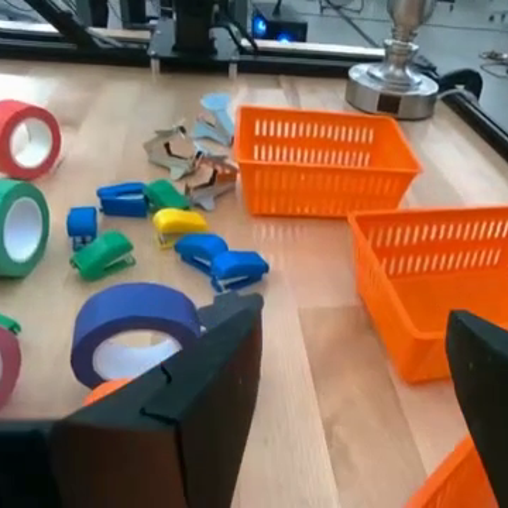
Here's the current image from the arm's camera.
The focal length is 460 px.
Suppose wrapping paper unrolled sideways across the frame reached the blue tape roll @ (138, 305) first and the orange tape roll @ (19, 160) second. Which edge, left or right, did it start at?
right
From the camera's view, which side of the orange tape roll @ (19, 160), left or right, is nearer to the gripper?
right
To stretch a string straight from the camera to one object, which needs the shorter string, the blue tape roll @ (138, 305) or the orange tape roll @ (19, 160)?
the blue tape roll
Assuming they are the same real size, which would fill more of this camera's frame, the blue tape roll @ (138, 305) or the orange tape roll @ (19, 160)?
the blue tape roll
